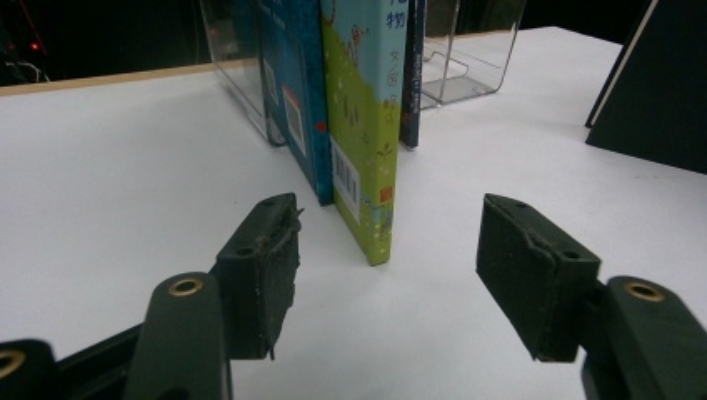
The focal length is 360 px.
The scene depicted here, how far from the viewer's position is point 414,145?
284 mm

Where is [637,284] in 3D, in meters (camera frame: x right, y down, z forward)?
(0.053, 0.016, 0.067)

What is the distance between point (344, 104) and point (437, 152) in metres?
0.14

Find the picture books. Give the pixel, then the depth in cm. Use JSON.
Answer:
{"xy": [362, 125], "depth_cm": 14.8}

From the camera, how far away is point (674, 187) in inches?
9.86

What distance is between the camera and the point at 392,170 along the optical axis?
15.2cm

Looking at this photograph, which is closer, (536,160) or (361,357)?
(361,357)

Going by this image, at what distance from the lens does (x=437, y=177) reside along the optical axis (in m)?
0.26

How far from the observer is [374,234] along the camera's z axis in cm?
17.2

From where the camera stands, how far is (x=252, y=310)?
0.07 meters

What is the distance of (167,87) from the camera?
368 mm

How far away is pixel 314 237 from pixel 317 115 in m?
0.07

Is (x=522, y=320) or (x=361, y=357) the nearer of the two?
(x=522, y=320)

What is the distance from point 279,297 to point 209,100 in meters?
0.31

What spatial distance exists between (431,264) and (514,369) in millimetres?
62

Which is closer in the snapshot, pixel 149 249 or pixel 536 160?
pixel 149 249

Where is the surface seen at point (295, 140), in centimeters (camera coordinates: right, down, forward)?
(-3.9, -4.0, 24.3)

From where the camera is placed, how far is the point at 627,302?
0.06 m
